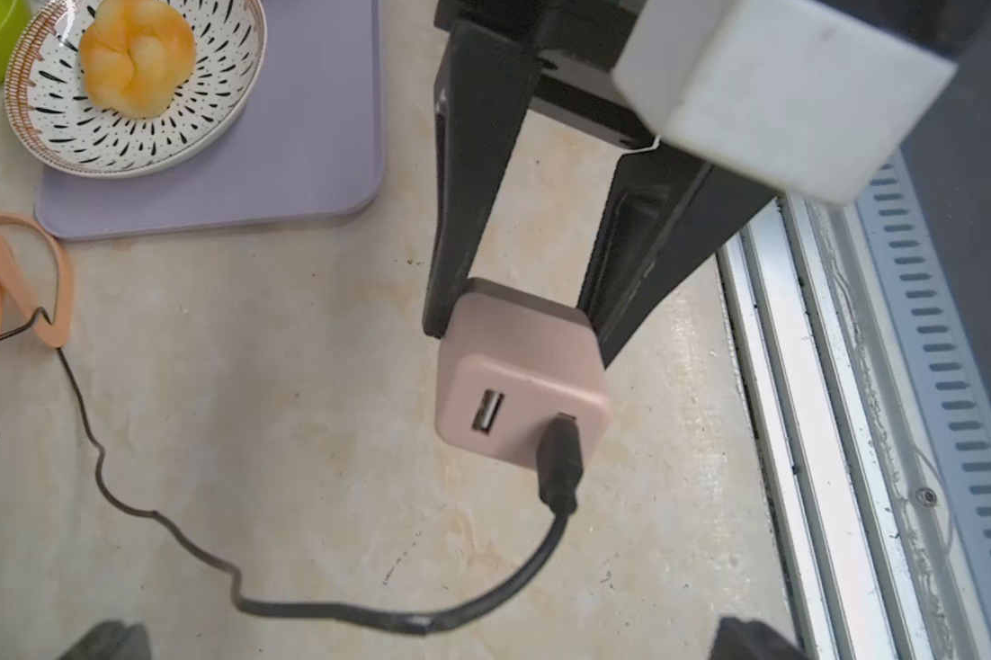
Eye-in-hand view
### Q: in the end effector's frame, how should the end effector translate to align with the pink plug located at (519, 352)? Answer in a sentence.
To center the pink plug located at (519, 352) on the tool axis, the gripper moves 0.027 metres right and 0.010 metres up.

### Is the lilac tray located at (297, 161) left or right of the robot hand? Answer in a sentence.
Horizontally, the lilac tray located at (297, 161) is offset from the gripper to the left.

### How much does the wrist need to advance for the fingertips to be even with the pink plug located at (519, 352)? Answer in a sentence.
Depth-wise, along the approach, the pink plug located at (519, 352) lies in front of the fingers by 0.062 metres.

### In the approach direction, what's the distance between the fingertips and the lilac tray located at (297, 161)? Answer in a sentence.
The approach-axis offset between the TCP and the lilac tray located at (297, 161) is 0.377 metres.

